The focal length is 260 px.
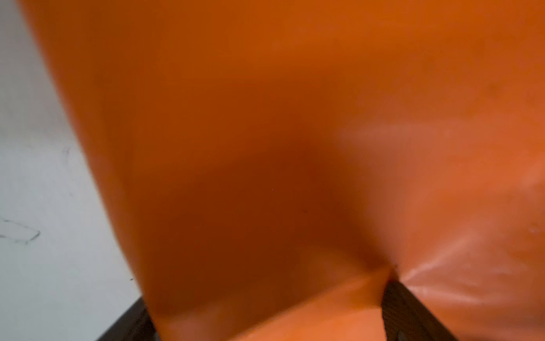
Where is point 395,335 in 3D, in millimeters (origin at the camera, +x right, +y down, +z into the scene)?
(40, 49, 88)

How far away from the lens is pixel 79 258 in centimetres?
16.1

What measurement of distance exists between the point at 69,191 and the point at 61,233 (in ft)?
0.087

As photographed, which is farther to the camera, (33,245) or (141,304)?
(33,245)

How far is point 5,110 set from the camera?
11.8 cm

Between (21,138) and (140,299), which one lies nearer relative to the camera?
(140,299)

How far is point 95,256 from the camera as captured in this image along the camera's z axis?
0.163 metres

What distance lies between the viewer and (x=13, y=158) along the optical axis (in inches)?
5.06

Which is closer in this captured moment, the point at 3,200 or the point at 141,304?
the point at 141,304

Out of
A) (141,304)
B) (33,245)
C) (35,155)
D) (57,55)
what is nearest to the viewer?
(141,304)

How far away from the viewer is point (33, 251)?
154mm

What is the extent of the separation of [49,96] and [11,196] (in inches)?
2.19

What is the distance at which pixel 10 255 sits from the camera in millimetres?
153

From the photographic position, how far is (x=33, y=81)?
114mm

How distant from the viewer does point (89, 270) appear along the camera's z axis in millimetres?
166

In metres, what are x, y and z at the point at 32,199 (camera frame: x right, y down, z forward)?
(-0.122, 0.013, 0.140)

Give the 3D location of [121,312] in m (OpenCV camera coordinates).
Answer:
(-0.100, 0.087, 0.187)

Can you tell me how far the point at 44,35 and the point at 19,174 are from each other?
6.7 centimetres

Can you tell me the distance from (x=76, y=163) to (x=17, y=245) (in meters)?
0.060

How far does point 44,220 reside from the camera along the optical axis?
0.480 feet

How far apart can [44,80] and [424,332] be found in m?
0.165

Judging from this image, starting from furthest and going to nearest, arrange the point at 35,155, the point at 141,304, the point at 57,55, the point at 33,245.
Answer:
the point at 33,245, the point at 35,155, the point at 57,55, the point at 141,304

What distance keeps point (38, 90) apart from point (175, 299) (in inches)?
4.23
